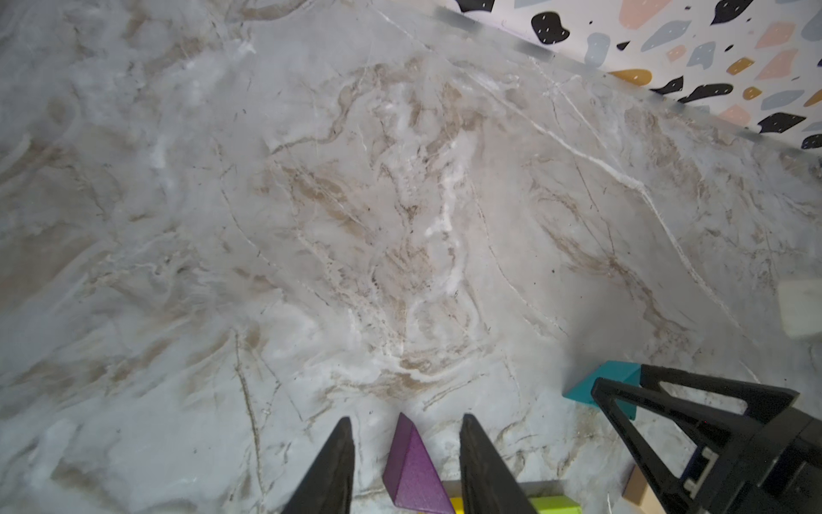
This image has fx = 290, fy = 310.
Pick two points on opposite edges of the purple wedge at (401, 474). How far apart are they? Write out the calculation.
Actual size ≈ 3.3 cm
Edges: (384, 483), (431, 461)
Size in pixels = √((431 - 384)² + (483 - 461)²) = 52 px
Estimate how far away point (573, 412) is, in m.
0.235
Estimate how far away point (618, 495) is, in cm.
23.2
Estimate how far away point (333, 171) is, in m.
0.217
